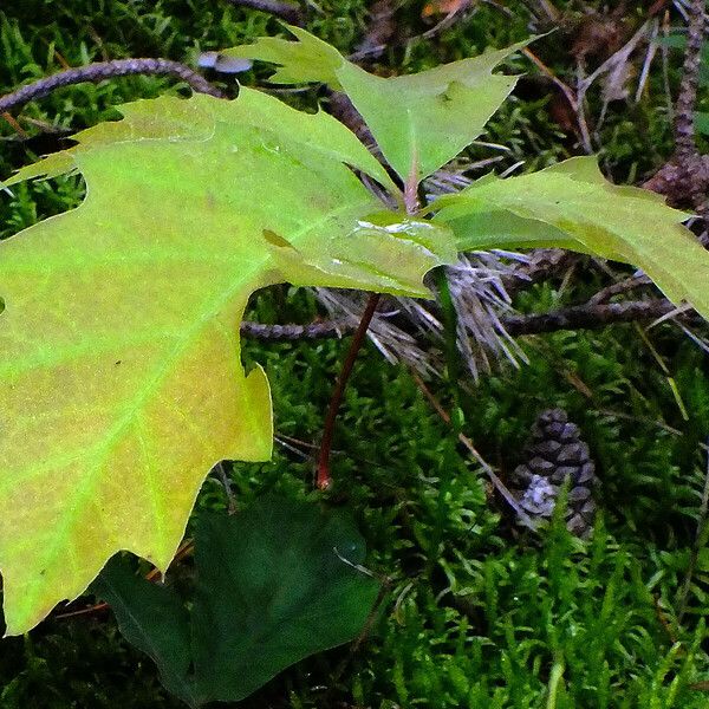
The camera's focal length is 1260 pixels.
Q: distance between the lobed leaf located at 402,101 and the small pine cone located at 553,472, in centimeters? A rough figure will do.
About 13cm
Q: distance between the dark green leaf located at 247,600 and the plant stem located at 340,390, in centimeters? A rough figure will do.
About 6cm
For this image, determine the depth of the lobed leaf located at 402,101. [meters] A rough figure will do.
About 0.35m
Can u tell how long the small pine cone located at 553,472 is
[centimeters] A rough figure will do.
About 4cm
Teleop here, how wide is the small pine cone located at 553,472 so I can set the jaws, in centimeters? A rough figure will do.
About 3cm
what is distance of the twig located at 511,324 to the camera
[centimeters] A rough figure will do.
About 42cm
